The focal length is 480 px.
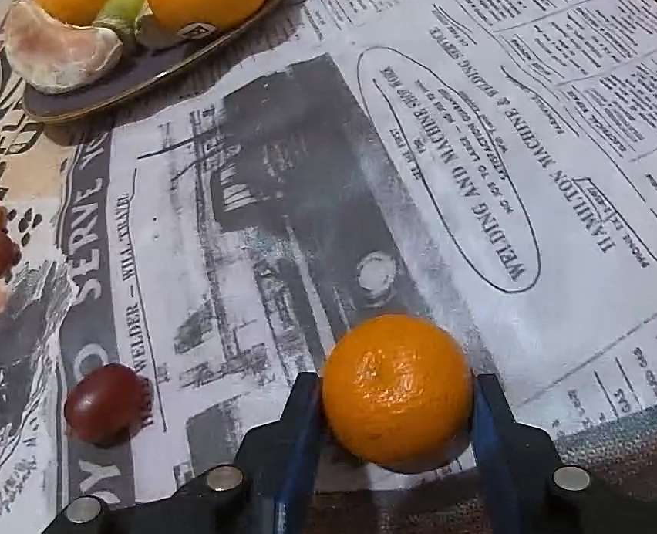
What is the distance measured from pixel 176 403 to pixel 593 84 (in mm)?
189

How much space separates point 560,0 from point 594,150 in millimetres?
103

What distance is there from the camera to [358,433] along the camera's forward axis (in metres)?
0.104

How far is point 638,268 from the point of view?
0.381 ft

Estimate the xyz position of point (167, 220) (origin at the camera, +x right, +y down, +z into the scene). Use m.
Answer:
(-0.061, -0.018, 0.174)

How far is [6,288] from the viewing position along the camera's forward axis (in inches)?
7.16

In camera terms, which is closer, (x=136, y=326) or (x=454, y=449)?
(x=454, y=449)

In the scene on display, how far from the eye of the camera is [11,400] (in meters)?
0.145

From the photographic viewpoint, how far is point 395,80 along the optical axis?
0.599 feet

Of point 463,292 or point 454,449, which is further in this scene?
point 463,292

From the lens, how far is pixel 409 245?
14.3cm

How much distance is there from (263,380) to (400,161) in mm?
85

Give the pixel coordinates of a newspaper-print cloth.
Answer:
[560, 147]

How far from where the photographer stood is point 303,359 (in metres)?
0.137

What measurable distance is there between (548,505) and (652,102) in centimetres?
15.6

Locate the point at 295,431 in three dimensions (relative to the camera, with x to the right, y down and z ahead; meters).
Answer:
(-0.007, 0.034, 0.096)

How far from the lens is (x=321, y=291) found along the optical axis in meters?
0.145

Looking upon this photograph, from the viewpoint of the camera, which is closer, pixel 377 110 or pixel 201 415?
pixel 201 415
